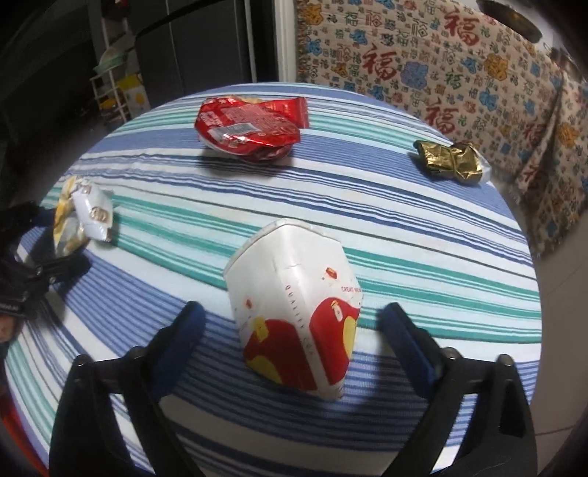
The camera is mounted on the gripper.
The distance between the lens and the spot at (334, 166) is 0.187 m.
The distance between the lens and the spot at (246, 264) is 0.104 m.
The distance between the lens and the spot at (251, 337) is 0.094 m.
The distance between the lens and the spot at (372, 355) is 0.099 m.
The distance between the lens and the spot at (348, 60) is 0.560 m.
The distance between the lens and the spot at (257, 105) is 0.175 m.
